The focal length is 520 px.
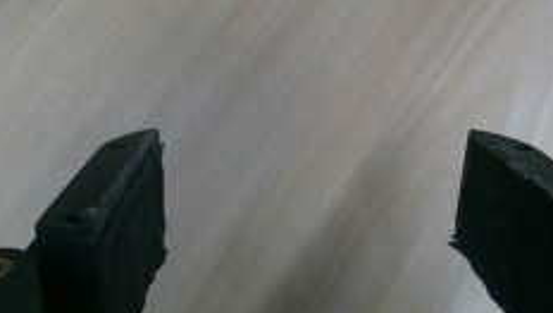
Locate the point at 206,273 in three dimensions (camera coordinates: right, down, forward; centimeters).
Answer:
(-1.8, 2.9, 13.1)

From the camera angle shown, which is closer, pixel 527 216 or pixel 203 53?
pixel 527 216

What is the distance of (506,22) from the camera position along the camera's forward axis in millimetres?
148

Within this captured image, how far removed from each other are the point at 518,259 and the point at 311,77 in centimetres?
7.7

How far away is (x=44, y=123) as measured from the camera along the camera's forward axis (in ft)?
0.460

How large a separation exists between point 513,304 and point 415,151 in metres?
0.060

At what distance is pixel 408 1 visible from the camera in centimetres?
14.9

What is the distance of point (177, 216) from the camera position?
0.441ft

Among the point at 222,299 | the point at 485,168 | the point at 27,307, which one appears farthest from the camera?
the point at 222,299

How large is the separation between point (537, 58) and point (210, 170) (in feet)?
0.317

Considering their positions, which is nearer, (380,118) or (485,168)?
(485,168)

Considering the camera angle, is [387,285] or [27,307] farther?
[387,285]

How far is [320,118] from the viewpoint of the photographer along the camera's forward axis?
0.141 m

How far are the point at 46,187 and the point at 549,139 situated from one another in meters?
0.135

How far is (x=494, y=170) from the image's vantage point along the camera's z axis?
0.089 meters

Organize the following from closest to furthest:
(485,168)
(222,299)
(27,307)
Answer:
(27,307)
(485,168)
(222,299)

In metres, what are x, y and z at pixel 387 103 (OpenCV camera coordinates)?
(0.030, -0.015, 0.142)

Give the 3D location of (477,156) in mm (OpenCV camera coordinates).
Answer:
(36, 0, 93)

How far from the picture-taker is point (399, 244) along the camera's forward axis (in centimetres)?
13.3

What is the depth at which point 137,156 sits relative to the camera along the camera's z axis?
0.087m

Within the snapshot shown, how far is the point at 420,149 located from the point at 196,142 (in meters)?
0.060

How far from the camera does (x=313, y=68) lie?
144 millimetres

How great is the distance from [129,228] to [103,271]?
0.040 feet
